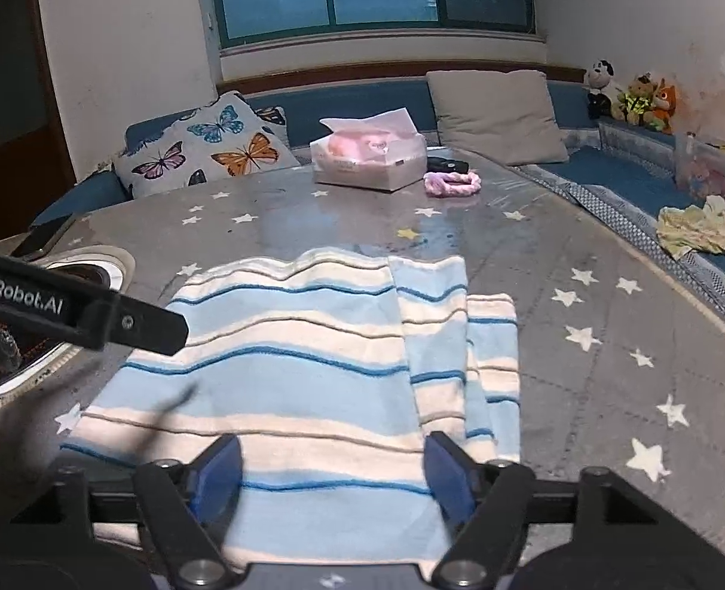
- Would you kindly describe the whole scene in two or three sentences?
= A striped cloth in light blue and cream is spread on a grey table covered with star shapes, with dark gripper parts at the front and left of the view. Further back on the table are a tissue pack, a pink and white fuzzy band and a dark object. Beyond the table is blue seating with a butterfly-print cushion, a plain beige cushion and a few plush toys, below a window.
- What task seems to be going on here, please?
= The striped cloth seems to be getting folded.
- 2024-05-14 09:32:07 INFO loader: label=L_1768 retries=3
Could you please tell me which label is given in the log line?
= L_1768
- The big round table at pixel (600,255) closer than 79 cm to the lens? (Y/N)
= Y.
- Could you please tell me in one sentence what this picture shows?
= A blue and cream striped cloth lies partly folded on a grey, star-patterned table in front of a robot gripper, with a blue sofa and cushions behind it.
